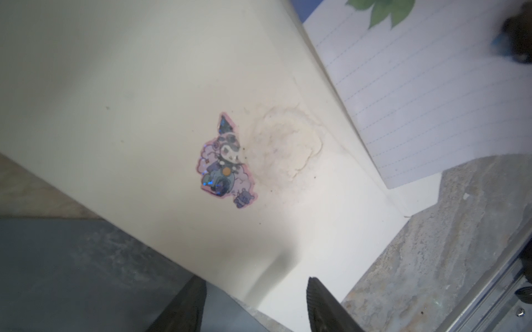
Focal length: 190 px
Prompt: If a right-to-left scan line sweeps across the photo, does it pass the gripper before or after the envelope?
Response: before

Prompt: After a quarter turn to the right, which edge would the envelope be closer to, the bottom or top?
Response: top

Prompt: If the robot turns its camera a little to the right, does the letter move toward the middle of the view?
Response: yes

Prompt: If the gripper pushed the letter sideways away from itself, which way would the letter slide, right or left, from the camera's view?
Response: right

